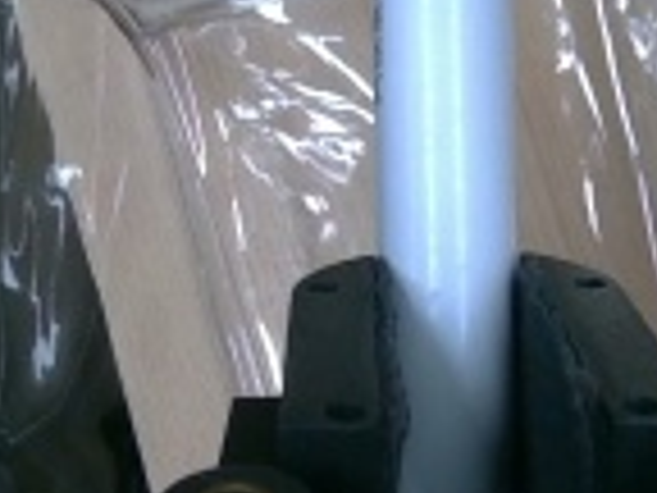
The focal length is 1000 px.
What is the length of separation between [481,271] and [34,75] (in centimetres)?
17.3

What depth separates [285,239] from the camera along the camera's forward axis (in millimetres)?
233

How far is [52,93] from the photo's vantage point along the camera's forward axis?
245 millimetres

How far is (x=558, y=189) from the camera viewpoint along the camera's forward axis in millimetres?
222

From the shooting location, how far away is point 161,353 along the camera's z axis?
0.237 meters

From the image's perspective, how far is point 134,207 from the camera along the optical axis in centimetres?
24.0

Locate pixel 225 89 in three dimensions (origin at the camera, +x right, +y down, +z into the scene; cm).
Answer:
(-2.4, -3.7, 23.7)

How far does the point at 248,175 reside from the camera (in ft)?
0.771

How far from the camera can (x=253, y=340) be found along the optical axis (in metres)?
0.233

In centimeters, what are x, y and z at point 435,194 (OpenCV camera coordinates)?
(1.2, -0.6, 10.8)

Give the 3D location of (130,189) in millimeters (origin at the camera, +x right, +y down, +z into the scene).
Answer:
(-47, -14, 240)

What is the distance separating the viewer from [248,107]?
0.236m

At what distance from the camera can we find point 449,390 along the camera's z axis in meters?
0.102
